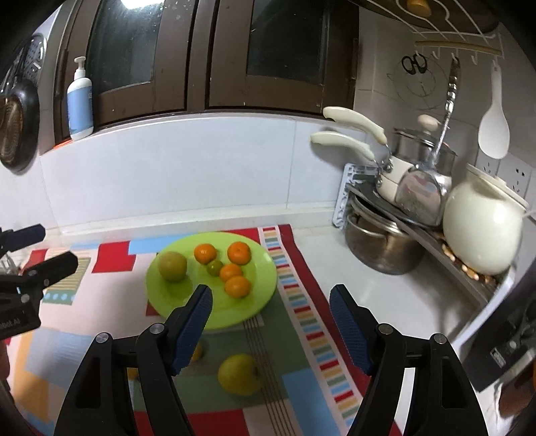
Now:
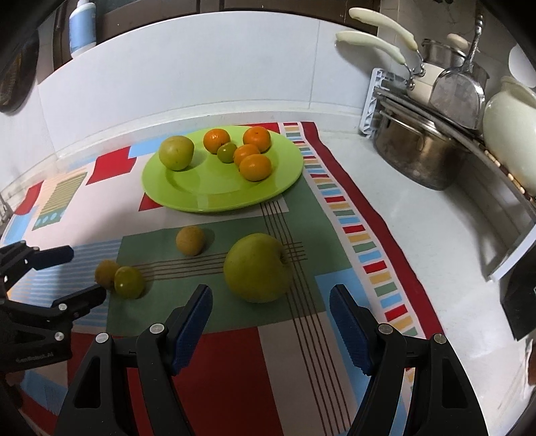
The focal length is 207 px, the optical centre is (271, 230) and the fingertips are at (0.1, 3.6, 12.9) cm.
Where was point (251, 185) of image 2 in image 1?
[235, 302]
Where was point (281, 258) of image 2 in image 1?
[256, 373]
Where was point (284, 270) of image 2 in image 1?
[258, 379]
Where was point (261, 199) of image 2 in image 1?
[243, 319]
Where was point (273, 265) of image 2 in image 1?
[250, 379]
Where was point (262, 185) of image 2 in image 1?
[243, 302]
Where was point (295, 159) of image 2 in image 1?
[271, 275]
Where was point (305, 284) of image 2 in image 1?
[275, 382]
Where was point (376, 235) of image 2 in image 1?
[333, 339]
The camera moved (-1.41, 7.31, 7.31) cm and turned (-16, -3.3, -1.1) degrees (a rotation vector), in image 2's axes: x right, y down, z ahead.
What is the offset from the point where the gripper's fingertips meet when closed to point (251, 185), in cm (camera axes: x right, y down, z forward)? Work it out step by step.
In image 1: (235, 302)
Lens distortion: too large to triangulate
Depth by eye ≈ 23.8 cm
Right of the camera = (x − centre x) × depth ÷ focal length = (251 − 271) × 23.8 ÷ 207 = -2.3 cm
Down from the camera = (y − centre y) × depth ÷ focal length = (185 − 230) × 23.8 ÷ 207 = -5.2 cm
From the fingertips = (right, down, depth) − fingertips = (-2.3, -5.2, 23.8) − (0.1, 3.6, 12.9) = (-2.4, -8.8, 10.9) cm
Would the fingertips close on that exact spot? no
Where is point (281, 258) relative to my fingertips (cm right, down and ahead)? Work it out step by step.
In image 1: (256, 373)
Lens distortion: too large to triangulate
Depth by eye ≈ 13.7 cm
Right of the camera = (x − centre x) × depth ÷ focal length = (281 − 271) × 13.7 ÷ 207 = 0.7 cm
Down from the camera = (y − centre y) × depth ÷ focal length = (258 − 230) × 13.7 ÷ 207 = 1.9 cm
From the fingertips = (right, down, depth) − fingertips = (0.7, 1.9, 13.7) − (0.1, 3.6, 12.9) = (0.6, -1.7, 0.8) cm
Would the fingertips close on that exact spot? maybe
